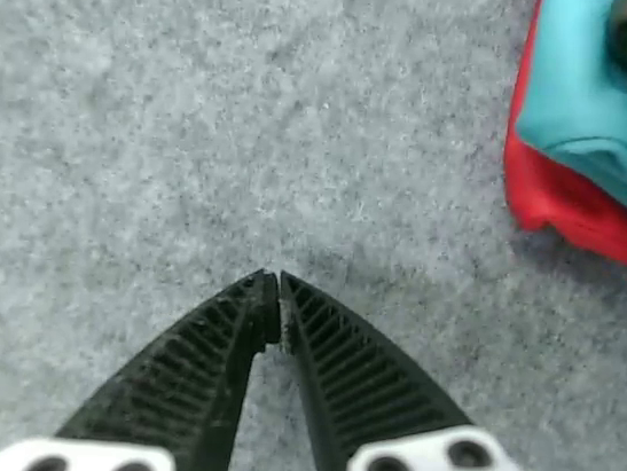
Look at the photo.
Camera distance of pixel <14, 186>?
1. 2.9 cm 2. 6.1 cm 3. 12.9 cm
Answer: 3
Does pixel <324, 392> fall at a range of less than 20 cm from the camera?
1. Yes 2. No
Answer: 1
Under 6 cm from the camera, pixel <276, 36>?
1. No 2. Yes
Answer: 1
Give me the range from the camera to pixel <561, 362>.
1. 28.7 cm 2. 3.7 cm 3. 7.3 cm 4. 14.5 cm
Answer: 4
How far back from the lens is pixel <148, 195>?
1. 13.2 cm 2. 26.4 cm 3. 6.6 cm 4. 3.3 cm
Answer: 1
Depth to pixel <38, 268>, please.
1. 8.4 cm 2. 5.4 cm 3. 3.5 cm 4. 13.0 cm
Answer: 4
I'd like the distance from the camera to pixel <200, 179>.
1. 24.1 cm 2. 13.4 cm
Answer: 2
